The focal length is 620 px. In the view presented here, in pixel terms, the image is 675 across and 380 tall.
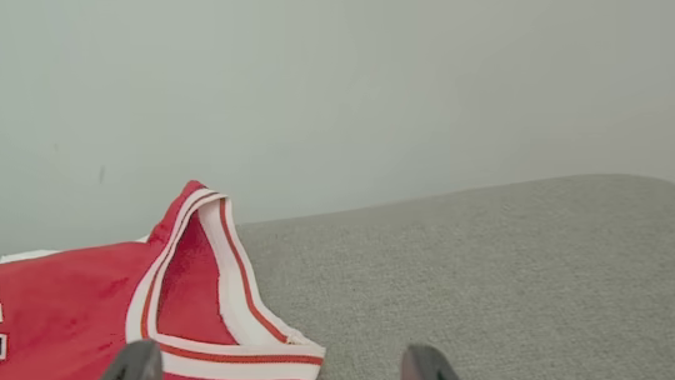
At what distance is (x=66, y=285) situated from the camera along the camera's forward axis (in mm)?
313

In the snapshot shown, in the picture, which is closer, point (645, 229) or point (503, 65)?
point (645, 229)

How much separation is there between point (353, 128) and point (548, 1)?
196 millimetres

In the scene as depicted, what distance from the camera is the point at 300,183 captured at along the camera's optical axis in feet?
1.973

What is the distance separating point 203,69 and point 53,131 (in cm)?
14.7

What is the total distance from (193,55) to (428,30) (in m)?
0.204

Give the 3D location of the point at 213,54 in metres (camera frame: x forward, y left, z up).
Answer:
(0.540, 0.108, 0.115)

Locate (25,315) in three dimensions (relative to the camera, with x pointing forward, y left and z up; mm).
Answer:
(292, 157, -62)

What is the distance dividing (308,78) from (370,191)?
5.05 inches

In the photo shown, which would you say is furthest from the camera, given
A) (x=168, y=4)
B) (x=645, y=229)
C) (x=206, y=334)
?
(x=168, y=4)

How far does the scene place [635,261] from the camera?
1.147ft

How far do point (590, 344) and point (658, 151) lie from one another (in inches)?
16.96

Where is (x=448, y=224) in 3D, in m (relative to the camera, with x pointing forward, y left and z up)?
(0.409, -0.071, -0.023)

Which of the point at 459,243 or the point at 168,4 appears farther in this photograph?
the point at 168,4

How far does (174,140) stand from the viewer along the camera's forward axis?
564mm

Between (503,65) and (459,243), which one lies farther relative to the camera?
(503,65)

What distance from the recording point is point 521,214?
0.416 m

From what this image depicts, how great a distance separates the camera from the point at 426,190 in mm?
625

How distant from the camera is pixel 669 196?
445 mm

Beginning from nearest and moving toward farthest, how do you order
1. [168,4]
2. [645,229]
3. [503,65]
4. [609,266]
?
[609,266] < [645,229] < [168,4] < [503,65]

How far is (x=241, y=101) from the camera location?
1.842ft

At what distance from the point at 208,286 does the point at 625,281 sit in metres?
0.222

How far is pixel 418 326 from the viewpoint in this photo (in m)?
0.295
